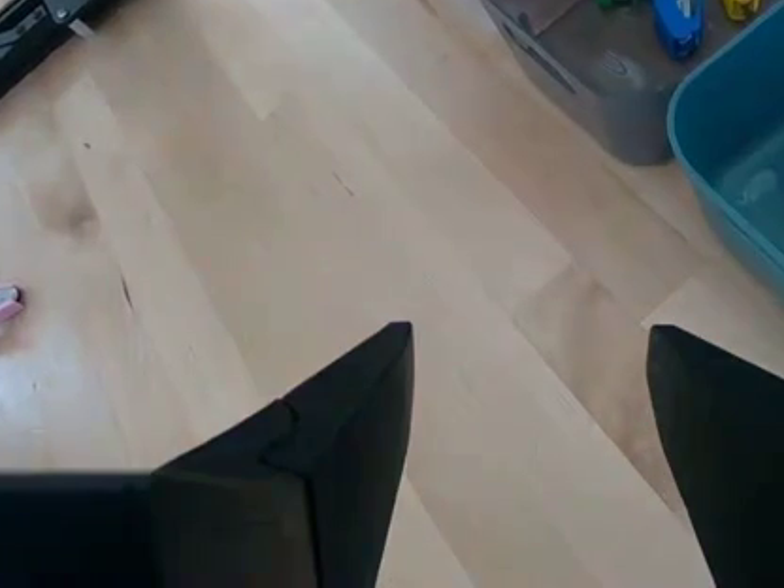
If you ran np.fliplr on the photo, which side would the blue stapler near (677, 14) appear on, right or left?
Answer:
left
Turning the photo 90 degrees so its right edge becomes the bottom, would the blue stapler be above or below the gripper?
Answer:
below
